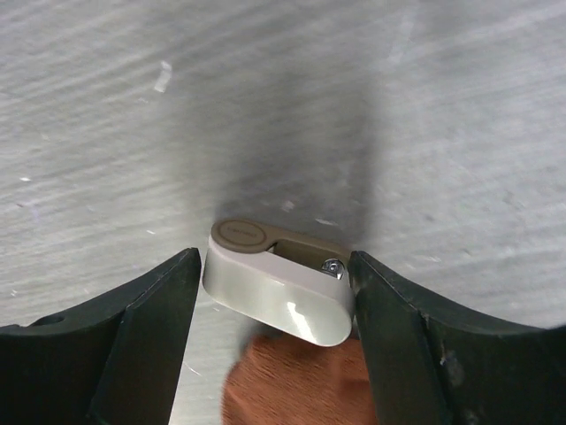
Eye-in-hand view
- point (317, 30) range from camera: 122 mm
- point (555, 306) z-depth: 155 mm
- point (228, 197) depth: 154 mm
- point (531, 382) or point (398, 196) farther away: point (398, 196)
